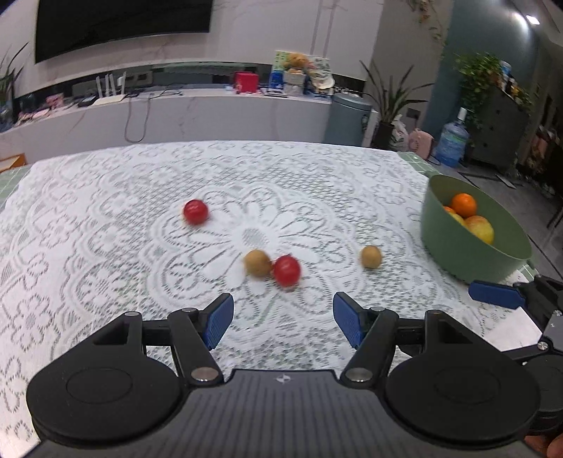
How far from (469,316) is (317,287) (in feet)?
0.660

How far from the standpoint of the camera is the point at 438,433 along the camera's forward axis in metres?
0.035

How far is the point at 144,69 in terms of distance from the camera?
126.3 centimetres

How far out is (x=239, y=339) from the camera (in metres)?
0.207

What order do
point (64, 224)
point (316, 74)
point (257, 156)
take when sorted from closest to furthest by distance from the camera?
point (64, 224)
point (257, 156)
point (316, 74)

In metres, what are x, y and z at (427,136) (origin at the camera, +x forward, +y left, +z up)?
(1.837, -1.205, 0.822)

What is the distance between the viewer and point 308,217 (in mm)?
353

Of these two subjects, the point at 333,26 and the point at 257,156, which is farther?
the point at 333,26

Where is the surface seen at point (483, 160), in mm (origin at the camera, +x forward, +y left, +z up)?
(2214, -2243, 833)

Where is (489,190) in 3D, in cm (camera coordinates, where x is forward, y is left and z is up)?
(187.7, -193.8, 42.5)

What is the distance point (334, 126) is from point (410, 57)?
43.65 inches

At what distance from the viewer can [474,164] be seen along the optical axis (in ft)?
7.630

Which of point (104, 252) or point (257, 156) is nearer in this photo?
point (104, 252)

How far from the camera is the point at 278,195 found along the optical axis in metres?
0.387

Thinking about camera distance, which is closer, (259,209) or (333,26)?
(259,209)

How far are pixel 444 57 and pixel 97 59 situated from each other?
9.094 feet

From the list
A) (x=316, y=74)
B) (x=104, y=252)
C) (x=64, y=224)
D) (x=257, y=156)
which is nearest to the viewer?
(x=104, y=252)

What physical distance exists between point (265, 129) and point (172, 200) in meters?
1.361

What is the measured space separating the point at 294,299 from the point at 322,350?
0.058m

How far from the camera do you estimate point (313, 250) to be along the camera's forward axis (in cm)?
30.5

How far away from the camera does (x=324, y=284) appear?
26.7 cm

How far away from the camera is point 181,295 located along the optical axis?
231 millimetres

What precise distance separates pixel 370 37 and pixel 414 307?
6.724ft
